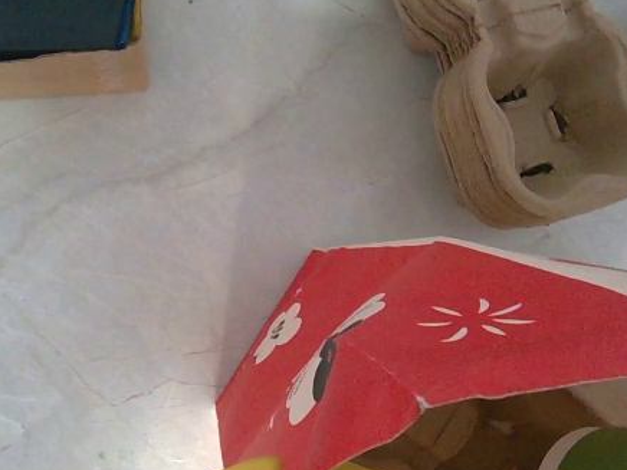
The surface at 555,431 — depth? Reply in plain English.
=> Estimated at 26 cm.
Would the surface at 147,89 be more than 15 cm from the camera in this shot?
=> yes
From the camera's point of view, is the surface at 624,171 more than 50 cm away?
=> no
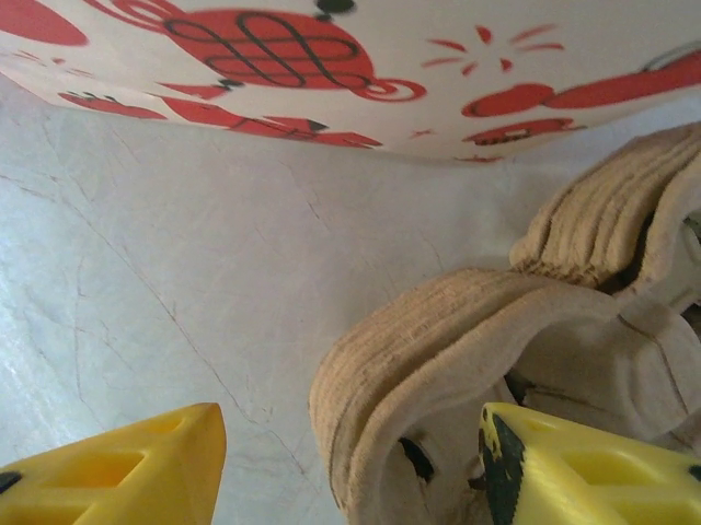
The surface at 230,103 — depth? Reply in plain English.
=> Estimated at 12 cm.
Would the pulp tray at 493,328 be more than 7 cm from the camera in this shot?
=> yes
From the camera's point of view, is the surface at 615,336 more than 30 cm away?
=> no
